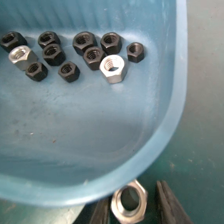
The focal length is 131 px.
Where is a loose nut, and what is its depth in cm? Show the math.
Location: (129, 217)
Edges: (114, 215), (147, 193)
Size in the image = sqrt((147 - 114)**2 + (215 - 193)**2) = 40 px
True size ~ 2.5 cm
Distance from the camera = focal length * true size / size in the image = 131 * 2.5 / 40 = 8.2 cm
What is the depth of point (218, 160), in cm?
10.6
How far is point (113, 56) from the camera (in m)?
0.14
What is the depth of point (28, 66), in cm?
14.8
